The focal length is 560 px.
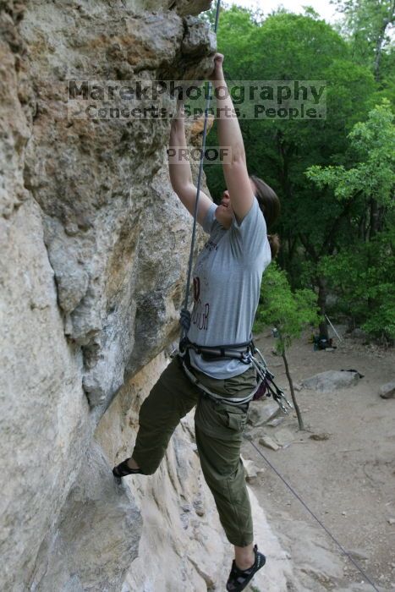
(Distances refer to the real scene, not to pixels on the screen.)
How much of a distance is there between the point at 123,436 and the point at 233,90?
11213mm

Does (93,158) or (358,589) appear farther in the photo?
(358,589)

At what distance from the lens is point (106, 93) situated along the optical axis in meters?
2.48

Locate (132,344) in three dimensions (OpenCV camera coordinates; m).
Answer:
(-0.44, 0.33, 3.76)

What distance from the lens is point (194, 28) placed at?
9.07ft

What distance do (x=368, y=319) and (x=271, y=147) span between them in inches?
273

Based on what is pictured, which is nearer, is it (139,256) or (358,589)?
(139,256)

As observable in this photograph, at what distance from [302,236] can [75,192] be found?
17411 mm

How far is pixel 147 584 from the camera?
3928 millimetres

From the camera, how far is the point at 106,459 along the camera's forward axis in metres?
3.61

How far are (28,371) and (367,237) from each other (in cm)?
1885

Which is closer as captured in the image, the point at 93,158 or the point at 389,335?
the point at 93,158

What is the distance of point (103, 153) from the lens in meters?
2.45

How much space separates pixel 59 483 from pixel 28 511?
305 mm

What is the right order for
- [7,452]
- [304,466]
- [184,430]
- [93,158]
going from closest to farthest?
1. [7,452]
2. [93,158]
3. [184,430]
4. [304,466]

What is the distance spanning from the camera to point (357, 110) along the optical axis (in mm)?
15305

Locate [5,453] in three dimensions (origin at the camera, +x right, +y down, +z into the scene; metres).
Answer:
(-0.68, 0.56, 1.99)

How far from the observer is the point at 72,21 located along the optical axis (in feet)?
8.02

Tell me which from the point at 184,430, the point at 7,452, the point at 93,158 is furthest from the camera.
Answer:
the point at 184,430

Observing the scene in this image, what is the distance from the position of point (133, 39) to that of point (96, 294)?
1169 millimetres

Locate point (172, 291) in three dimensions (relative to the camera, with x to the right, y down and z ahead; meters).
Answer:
(-0.19, -0.04, 4.36)

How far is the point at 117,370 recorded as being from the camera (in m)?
3.23

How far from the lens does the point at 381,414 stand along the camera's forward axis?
37.4 ft
